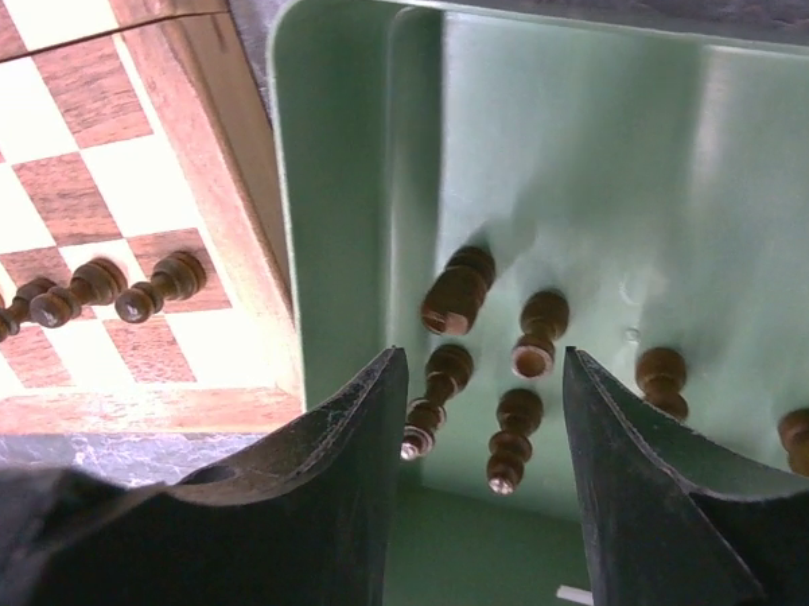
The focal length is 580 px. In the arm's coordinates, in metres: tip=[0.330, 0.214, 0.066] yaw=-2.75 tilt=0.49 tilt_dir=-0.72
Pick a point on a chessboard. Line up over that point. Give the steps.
Chessboard: at (100, 158)
Where the gripper would land: (520, 279)
Gap right in the image ≈ -0.129 m
Gap up in the image ≈ 0.042 m
Image right, in the arm's axes = (cos(yaw), sin(yaw)) = (cos(-2.75), sin(-2.75)) = (-0.924, -0.382)
Image up, in the arm's axes = (-sin(yaw), cos(yaw)) = (0.382, -0.924)
Move = gap right · image right + gap up · image up = -0.129 · (-0.924, -0.382) + 0.042 · (0.382, -0.924) = (0.135, 0.010) m
New position = tip + move = (0.330, 0.214) + (0.135, 0.010) = (0.465, 0.224) m
Distance to move = √(0.135² + 0.010²) = 0.135 m
Lined up before the move (within 0.02 m)? 0.135 ≥ 0.02, so no
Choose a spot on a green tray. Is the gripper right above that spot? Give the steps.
Green tray: at (781, 205)
Where the gripper would land: (520, 279)
Gap right in the image ≈ 0.076 m
Gap up in the image ≈ 0.030 m
Image right, in the arm's axes = (cos(yaw), sin(yaw)) = (cos(-2.75), sin(-2.75)) = (-0.924, -0.382)
Image up, in the arm's axes = (-sin(yaw), cos(yaw)) = (0.382, -0.924)
Move = gap right · image right + gap up · image up = 0.076 · (-0.924, -0.382) + 0.030 · (0.382, -0.924) = (-0.059, -0.057) m
New position = tip + move = (0.330, 0.214) + (-0.059, -0.057) = (0.271, 0.157) m
Distance to move = √((-0.059)² + (-0.057)²) = 0.082 m
Lined up (within 0.02 m)? 0.082 ≥ 0.02, so no
